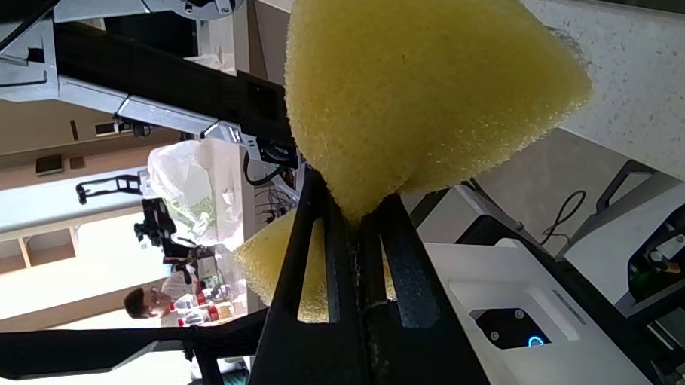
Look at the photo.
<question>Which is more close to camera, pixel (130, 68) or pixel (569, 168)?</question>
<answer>I'd say pixel (130, 68).</answer>
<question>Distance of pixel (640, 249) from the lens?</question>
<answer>I'd estimate 1056 millimetres.</answer>
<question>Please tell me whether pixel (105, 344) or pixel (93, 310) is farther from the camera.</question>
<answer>My answer is pixel (93, 310).</answer>
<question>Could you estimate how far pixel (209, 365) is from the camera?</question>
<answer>Looks like 292 millimetres.</answer>
